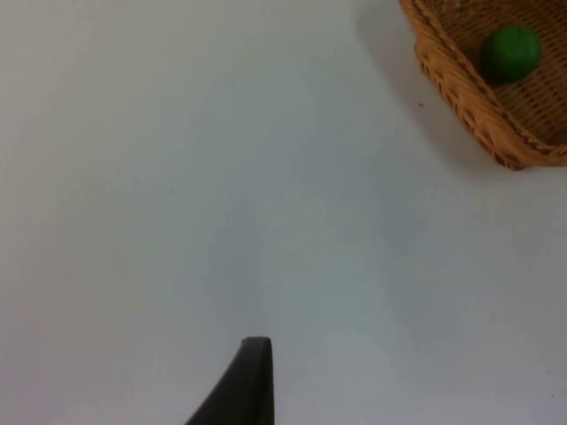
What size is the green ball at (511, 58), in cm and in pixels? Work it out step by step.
Physical span ~ 4.2 cm
Endpoints: (511, 25), (511, 82)
Apparent span = 82 - 25 = 57 px
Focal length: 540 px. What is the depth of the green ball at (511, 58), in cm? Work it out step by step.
Distance from the camera = focal length * physical span / apparent span = 540 * 4.2 / 57 = 39.8 cm
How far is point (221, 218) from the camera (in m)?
0.40
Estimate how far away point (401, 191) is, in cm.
41.3
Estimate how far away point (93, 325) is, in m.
0.36
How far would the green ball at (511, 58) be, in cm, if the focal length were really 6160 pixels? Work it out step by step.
Distance from the camera = focal length * physical span / apparent span = 6160 * 4.2 / 57 = 453.9 cm
